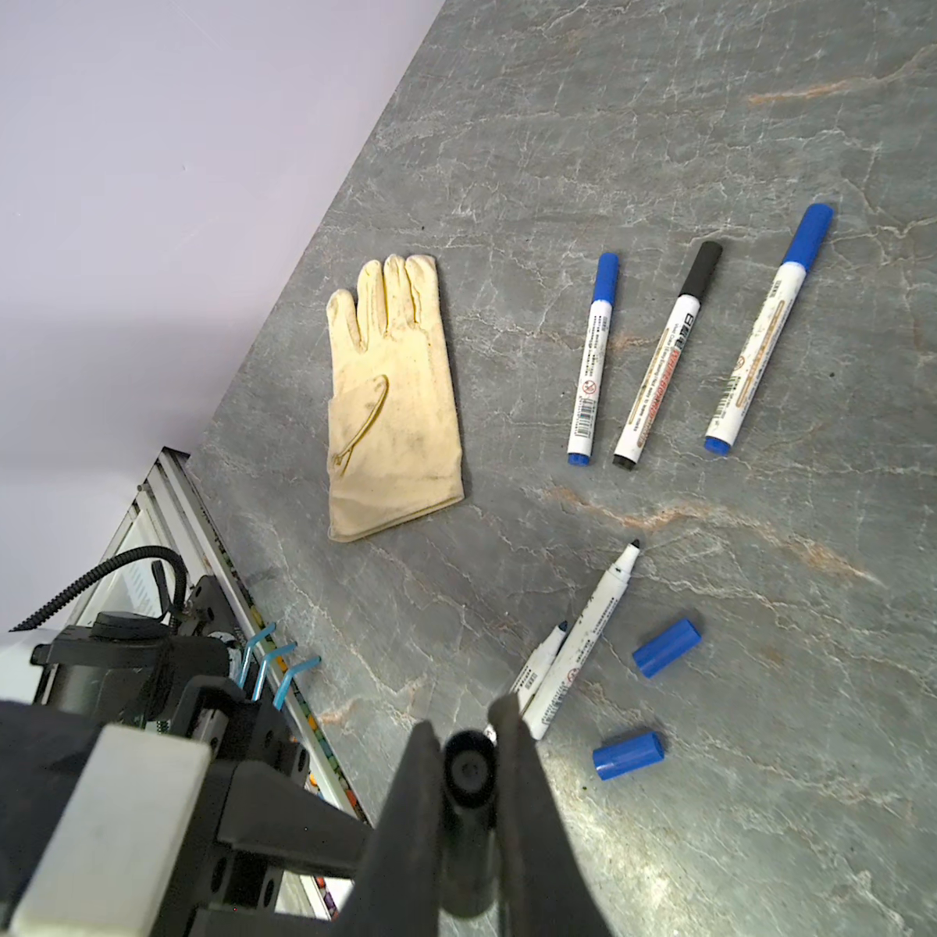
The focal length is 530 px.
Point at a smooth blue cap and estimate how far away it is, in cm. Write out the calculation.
Position in the image: (635, 753)
Opposite edges: (595, 767), (662, 744)
Span in the image = sqrt((662 - 595)^2 + (767 - 744)^2) = 71 px
Real span: about 3.6 cm
Depth = focal length * real span / span in the image = 530 * 3.6 / 71 = 26.9 cm
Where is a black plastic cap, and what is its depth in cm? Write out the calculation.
Position in the image: (708, 255)
Opposite edges: (691, 295), (713, 241)
Span in the image = sqrt((713 - 691)^2 + (295 - 241)^2) = 58 px
Real span: about 3.4 cm
Depth = focal length * real span / span in the image = 530 * 3.4 / 58 = 31.1 cm
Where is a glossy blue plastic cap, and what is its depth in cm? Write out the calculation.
Position in the image: (656, 655)
Opposite edges: (638, 667), (694, 627)
Span in the image = sqrt((694 - 638)^2 + (667 - 627)^2) = 69 px
Real span: about 3.4 cm
Depth = focal length * real span / span in the image = 530 * 3.4 / 69 = 26.1 cm
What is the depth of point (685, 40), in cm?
37.8
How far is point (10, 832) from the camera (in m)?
0.088
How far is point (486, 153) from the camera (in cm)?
46.9
